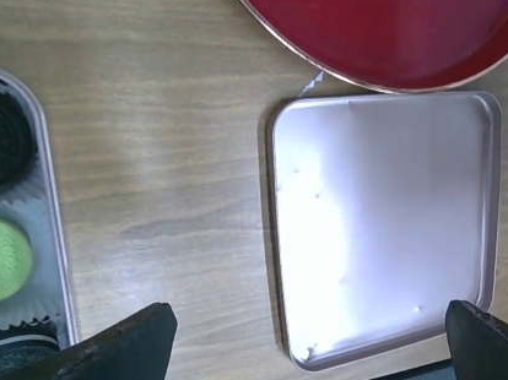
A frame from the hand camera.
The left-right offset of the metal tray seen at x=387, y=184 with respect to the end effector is 5 centimeters to the right.
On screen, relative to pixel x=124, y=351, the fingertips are higher.
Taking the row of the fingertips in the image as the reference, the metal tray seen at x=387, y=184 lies above it.
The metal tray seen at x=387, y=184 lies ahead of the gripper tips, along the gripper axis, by 17 centimeters.
